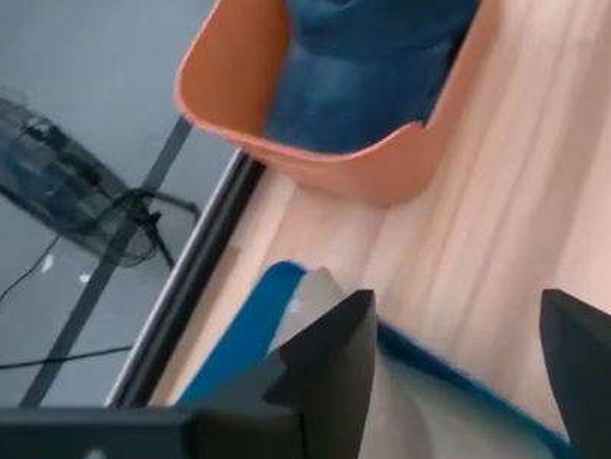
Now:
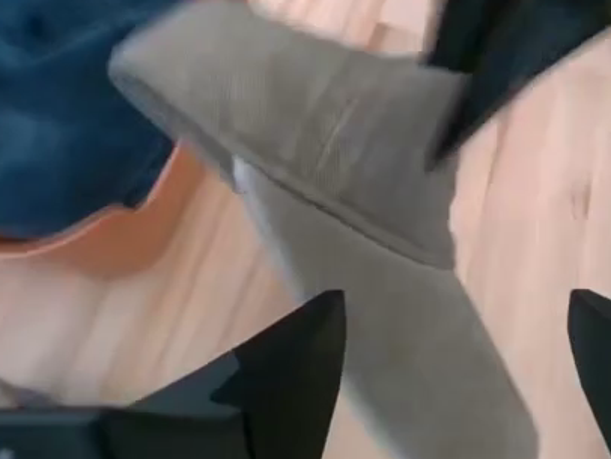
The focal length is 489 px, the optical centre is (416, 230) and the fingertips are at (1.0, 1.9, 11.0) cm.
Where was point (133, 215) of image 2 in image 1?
[422, 130]
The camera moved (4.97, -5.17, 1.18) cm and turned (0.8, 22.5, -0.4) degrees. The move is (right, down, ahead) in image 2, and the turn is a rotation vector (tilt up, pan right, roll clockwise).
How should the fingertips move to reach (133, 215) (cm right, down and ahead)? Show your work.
Match in image 1: (422, 130)
Lens distortion: small
Without the rotation = (422, 130) rotated by (-0.8, -22.5, 0.4) degrees = (221, 129)
Disparity in x = 221 - 133 = 88 px
Pixels from centre = 221 - 416 = -195 px
Depth = (focal length · move right - pixels from centre · move ahead) / disparity = (489 · 4.97 - (-195) · 1.18) / 88 = (2430.33 - (-230.1)) / 88 = 2660.43 / 88 = 30.2 cm
Right of the camera ≈ -17.7 cm
Down from the camera ≈ -0.9 cm
Offset = (right, down, depth) - fingertips = (-17.7, -0.9, 30.2) - (1.0, 1.9, 11.0) = (-18.7, -2.8, 19.2) cm
Would closing now pinch that exact spot? no
